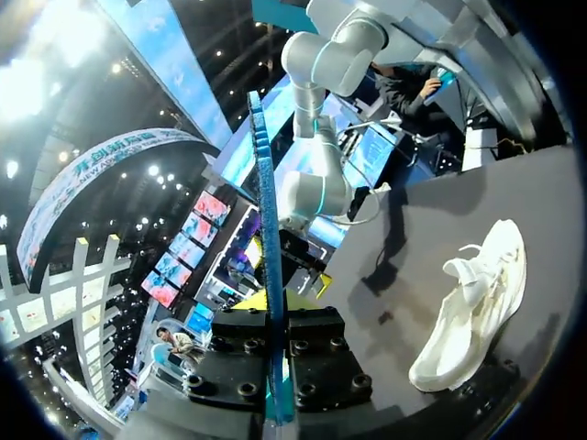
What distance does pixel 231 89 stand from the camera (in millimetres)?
4402

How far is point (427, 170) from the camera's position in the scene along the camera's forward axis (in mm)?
1561

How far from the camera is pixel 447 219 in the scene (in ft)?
1.200

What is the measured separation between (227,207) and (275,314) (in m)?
6.341

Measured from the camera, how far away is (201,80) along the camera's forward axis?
3175 millimetres

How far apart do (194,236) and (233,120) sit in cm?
392.8

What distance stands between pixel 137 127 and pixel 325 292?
451.9cm

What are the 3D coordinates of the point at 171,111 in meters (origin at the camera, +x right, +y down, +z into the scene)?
(-2.700, -2.509, 3.385)

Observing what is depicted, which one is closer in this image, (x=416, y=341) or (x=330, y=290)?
(x=416, y=341)

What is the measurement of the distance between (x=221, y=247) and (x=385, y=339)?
620.5 centimetres

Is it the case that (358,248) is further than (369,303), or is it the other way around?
(358,248)

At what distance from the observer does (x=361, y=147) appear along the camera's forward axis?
2342mm

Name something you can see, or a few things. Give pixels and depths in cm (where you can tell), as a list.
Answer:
- shoe (477, 307)
- insole (267, 230): 8.4 cm

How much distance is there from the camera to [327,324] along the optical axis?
0.237 feet

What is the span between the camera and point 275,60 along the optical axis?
4.890m

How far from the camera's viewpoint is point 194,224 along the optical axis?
595.5cm

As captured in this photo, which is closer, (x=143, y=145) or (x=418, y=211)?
(x=418, y=211)

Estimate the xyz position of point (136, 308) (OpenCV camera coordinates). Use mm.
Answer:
(-5175, 3040, 4598)
